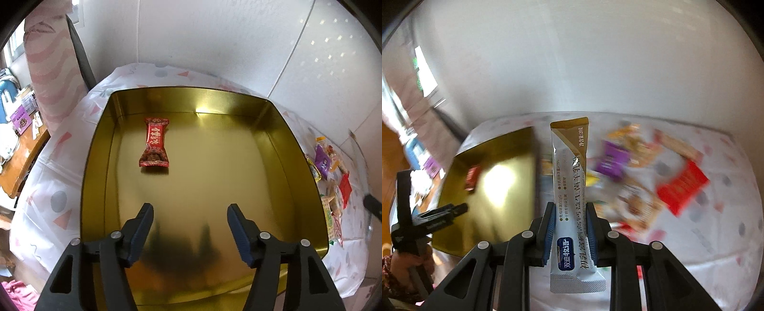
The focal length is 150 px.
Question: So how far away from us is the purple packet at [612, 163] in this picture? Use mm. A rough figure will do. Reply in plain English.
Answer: The distance from the camera to the purple packet at [612, 163] comes out to 241mm.

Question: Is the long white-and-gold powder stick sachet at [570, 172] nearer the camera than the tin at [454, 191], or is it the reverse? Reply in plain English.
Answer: Between the long white-and-gold powder stick sachet at [570, 172] and the tin at [454, 191], the lens is nearest to the long white-and-gold powder stick sachet.

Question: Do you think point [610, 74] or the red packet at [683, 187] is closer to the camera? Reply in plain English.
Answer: Between point [610, 74] and the red packet at [683, 187], the one that comes first in depth is the red packet at [683, 187].

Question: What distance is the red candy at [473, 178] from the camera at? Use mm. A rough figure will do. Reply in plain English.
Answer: The depth of the red candy at [473, 178] is 320mm.

